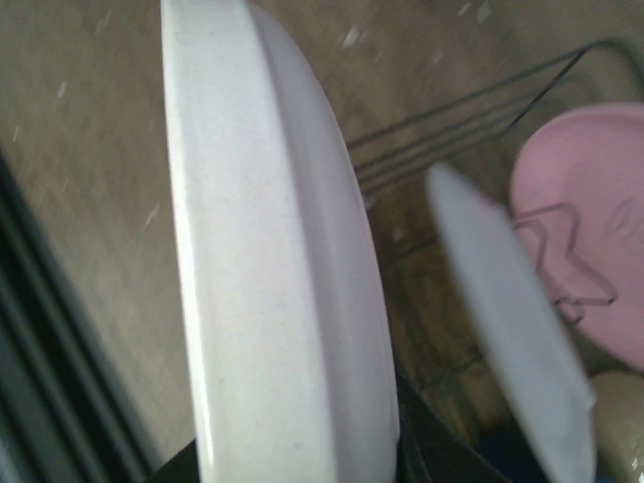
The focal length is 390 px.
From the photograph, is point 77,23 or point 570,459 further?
point 77,23

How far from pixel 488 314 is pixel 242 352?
0.523 ft

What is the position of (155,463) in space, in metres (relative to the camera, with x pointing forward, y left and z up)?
(0.323, 0.137, -0.185)

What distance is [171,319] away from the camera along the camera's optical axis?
0.336 meters

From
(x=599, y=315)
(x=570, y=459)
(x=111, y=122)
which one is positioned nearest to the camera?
(x=570, y=459)

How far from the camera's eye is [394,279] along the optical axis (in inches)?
14.02

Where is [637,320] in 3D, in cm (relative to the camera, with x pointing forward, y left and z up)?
(28.4, -23.2, -5.8)

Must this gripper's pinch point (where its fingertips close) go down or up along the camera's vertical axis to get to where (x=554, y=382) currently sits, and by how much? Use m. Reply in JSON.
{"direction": "down", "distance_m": 0.034}

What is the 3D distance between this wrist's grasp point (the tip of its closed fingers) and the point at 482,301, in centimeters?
11.7

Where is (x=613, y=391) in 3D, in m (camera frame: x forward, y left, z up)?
(0.349, -0.263, -0.135)

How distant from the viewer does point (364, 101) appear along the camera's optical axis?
0.371 metres

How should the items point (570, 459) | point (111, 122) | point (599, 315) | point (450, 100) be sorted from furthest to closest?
point (450, 100) → point (111, 122) → point (599, 315) → point (570, 459)

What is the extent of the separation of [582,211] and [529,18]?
22.4 centimetres

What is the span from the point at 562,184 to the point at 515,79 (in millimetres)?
142

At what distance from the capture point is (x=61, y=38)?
1.158 ft

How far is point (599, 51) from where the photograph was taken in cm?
39.8

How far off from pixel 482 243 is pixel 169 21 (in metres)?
0.180

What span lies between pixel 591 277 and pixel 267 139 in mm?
330

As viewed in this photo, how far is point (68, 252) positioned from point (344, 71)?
0.972 ft

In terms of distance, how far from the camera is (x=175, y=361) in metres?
0.333

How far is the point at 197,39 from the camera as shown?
0.065m

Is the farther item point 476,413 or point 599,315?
point 476,413

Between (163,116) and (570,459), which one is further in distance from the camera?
(163,116)

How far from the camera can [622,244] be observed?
28.6cm

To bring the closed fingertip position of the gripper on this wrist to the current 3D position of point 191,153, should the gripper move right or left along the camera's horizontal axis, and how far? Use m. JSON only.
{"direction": "left", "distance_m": 0.021}

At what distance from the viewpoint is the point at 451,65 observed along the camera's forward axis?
382 millimetres

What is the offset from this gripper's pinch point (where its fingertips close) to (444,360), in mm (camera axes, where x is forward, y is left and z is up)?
(257, -110, -73)
